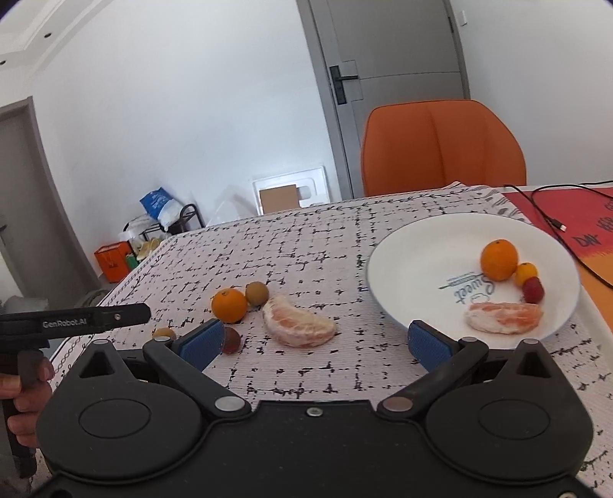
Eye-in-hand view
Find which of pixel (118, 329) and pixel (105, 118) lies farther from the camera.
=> Looks like pixel (105, 118).
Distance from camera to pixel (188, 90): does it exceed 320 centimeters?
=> no
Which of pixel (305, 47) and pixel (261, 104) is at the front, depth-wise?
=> Should be pixel (305, 47).
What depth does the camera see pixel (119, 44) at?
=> It's about 130 centimeters away.
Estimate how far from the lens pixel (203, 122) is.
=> 163 centimeters or so.
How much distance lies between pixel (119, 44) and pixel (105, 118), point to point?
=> Just about 61 centimeters.
